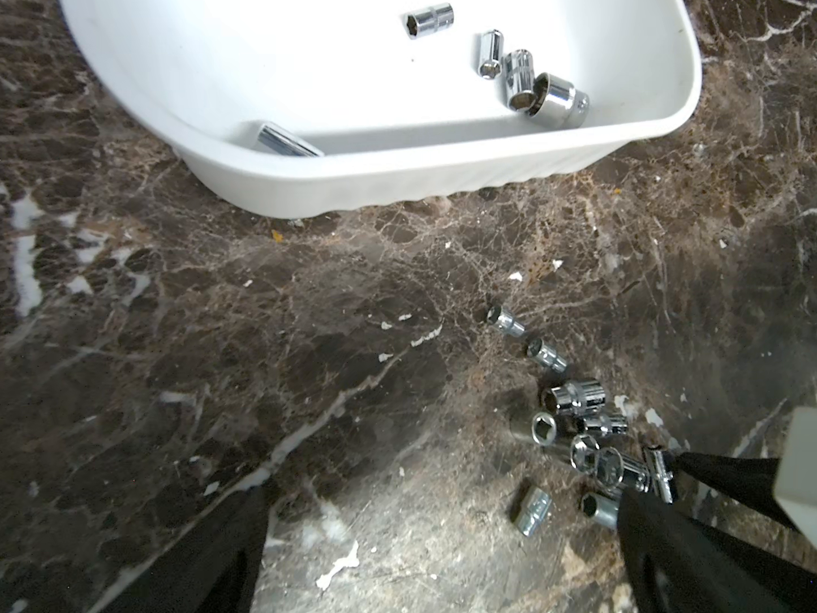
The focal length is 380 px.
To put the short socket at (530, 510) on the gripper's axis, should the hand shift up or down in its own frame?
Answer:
Down.
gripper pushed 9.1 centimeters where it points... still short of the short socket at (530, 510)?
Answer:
No.
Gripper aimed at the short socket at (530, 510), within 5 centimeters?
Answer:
No.
